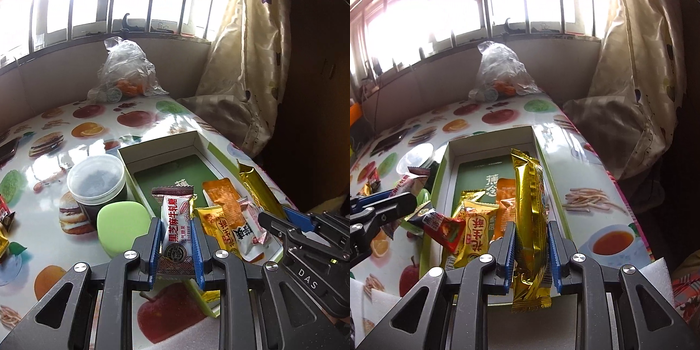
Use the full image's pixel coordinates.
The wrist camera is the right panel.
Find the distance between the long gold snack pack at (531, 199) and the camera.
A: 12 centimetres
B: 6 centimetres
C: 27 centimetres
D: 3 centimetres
A
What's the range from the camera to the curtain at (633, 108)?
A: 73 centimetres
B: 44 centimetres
B
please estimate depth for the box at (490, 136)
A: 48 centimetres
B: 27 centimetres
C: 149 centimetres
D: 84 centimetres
B
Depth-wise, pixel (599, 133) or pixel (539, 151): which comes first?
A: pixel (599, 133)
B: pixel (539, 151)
B
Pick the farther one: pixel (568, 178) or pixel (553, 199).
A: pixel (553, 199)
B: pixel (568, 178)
B
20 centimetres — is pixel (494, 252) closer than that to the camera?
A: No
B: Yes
B
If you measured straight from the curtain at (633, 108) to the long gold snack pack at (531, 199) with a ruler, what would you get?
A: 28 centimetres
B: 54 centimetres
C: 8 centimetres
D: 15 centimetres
B
